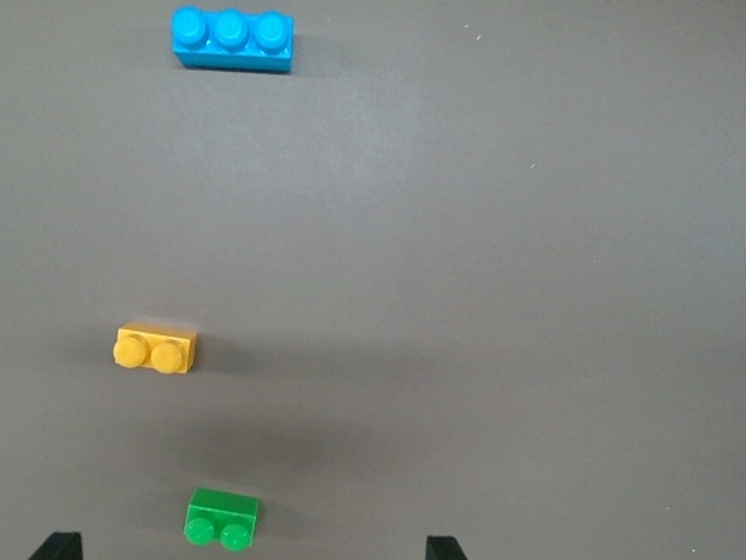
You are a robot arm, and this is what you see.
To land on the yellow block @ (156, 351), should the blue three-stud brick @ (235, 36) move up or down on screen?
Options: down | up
down
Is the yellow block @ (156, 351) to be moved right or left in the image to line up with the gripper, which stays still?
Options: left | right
right
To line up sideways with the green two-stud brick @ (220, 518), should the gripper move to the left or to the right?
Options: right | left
left
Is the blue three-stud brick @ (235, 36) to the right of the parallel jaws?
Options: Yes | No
No
